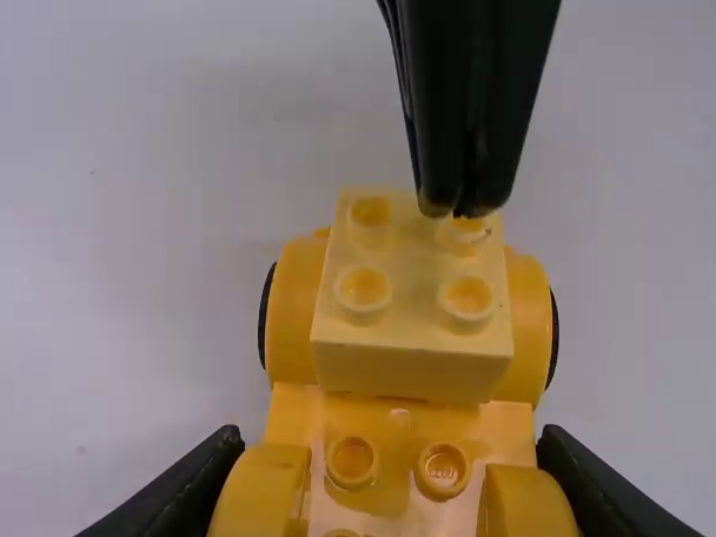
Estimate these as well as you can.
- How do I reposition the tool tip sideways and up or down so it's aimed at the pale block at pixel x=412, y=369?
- Move 0.005 m right and 0.028 m up to align with the pale block at pixel x=412, y=369.
